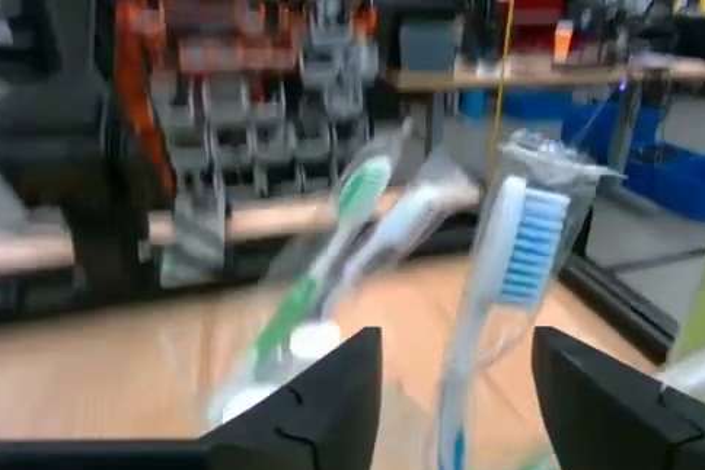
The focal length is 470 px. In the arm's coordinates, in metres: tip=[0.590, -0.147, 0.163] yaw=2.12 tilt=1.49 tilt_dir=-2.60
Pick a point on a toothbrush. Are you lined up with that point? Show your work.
Toothbrush: at (517, 246)
Spot straight below the gripper: (454, 400)
Gap right in the picture: about 0.012 m
Gap up in the picture: about 0.003 m
Picture right, in the arm's axes = (cos(yaw), sin(yaw)) = (cos(2.12), sin(2.12)) = (-0.522, 0.853)
Picture up, in the arm's axes = (-sin(yaw), cos(yaw)) = (-0.853, -0.522)
Move = gap right * picture right + gap up * picture up = 0.012 * (-0.522, 0.853) + 0.003 * (-0.853, -0.522) = (-0.009, 0.009) m
New position = tip + move = (0.590, -0.147) + (-0.009, 0.009) = (0.581, -0.138) m
Length of the move = sqrt((-0.009)^2 + 0.009^2) = 0.013 m
Lined up (within 0.02 m)? 0.013 < 0.02, so yes
